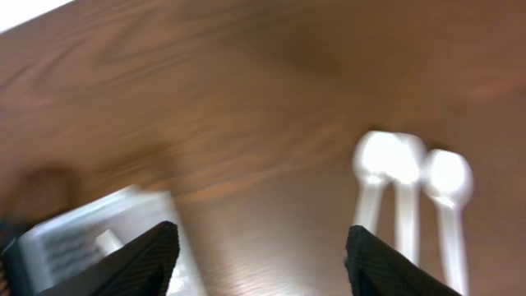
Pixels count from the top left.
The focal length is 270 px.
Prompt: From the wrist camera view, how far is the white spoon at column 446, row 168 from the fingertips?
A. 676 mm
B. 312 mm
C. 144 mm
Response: B. 312 mm

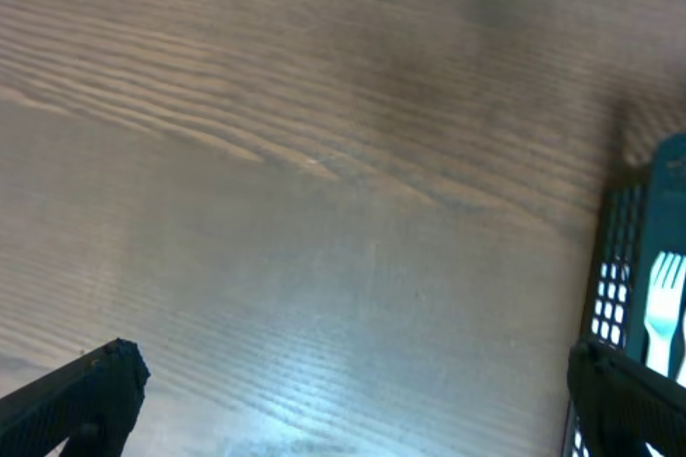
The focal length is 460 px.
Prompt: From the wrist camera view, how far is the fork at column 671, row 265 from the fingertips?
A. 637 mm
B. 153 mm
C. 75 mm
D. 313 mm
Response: D. 313 mm

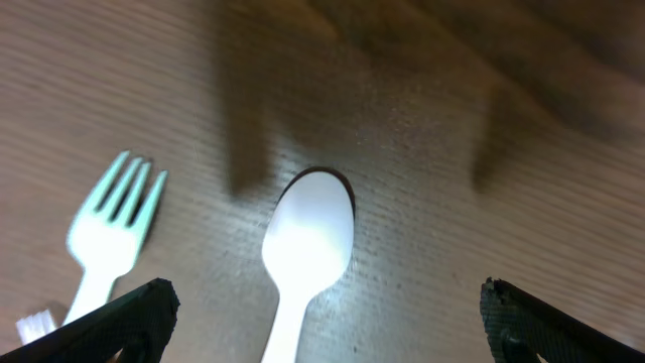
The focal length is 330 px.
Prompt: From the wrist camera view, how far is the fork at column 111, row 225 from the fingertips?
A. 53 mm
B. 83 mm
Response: B. 83 mm

